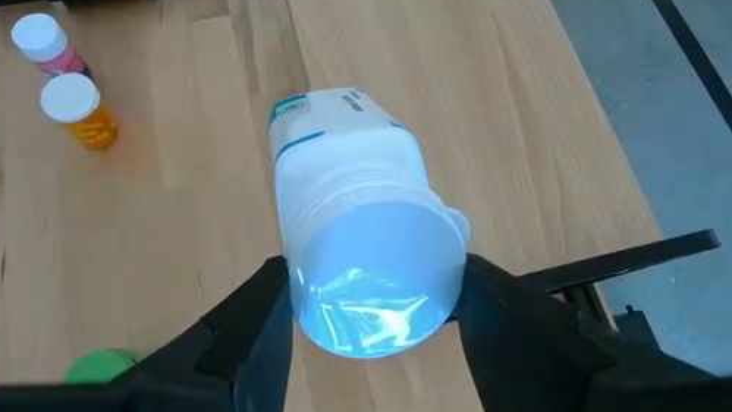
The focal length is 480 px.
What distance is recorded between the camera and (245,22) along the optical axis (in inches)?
19.63

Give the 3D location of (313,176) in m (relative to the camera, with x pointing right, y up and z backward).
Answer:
(-0.011, 0.006, -0.100)

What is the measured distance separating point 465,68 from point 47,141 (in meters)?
0.390

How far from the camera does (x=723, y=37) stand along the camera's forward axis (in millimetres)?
1515

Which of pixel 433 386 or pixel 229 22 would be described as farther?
pixel 229 22

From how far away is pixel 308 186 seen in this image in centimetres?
9.8

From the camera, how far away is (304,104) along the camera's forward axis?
13.5cm

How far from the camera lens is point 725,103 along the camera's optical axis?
1433 millimetres

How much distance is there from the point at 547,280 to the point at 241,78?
0.358 meters

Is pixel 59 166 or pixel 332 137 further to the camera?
pixel 59 166

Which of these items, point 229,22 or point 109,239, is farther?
point 229,22

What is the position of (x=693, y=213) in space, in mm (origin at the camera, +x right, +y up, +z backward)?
(874, -19, -1319)

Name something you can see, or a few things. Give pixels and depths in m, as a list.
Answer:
- white bottle (357, 235): 0.085 m

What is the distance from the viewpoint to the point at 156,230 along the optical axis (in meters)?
0.416

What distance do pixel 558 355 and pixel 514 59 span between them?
1.000ft

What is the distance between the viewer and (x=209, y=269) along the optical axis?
1.349 ft

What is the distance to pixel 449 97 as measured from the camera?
321mm

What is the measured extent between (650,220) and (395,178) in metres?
0.261
